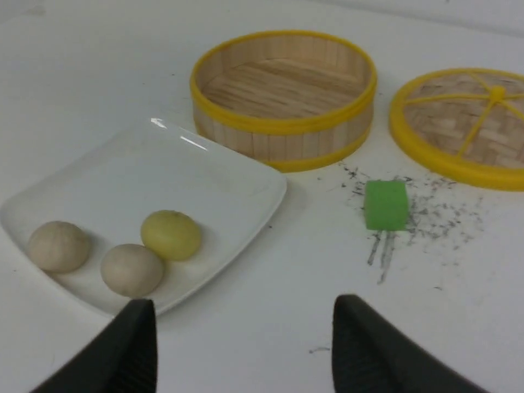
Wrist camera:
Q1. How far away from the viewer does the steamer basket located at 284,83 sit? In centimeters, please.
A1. ~64.7 centimeters

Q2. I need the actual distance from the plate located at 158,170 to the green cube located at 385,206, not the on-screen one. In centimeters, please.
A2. ~25.3 centimeters

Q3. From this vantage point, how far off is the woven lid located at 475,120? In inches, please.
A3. ~21.1 inches

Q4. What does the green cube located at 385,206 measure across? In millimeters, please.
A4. ~39 millimeters

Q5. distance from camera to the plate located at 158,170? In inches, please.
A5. ~22.3 inches

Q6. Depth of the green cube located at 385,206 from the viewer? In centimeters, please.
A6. ~45.5 centimeters

